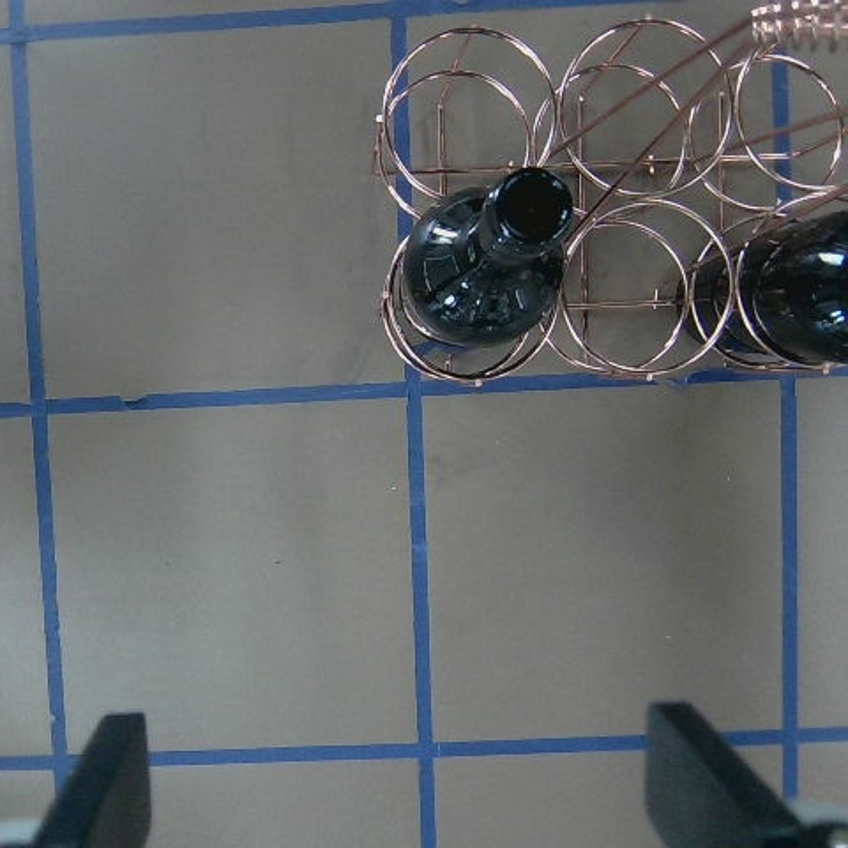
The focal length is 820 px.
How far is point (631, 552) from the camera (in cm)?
52.6
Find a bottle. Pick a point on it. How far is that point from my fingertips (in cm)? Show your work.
Where the fingertips would meet: at (392, 725), depth ≈ 16.0 cm
Bottle: at (465, 269), depth ≈ 33.7 cm
Forward = object depth - fingertip depth = 33.7 - 16.0 = 17.7 cm
Right of the fingertips ≈ 4.2 cm
Down from the fingertips ≈ -12.2 cm
Total distance = √(forward² + right² + down²) = √(17.7² + 4.2² + (-12.2)²) = 21.9 cm
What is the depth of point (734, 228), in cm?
50.9
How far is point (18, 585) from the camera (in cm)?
53.9
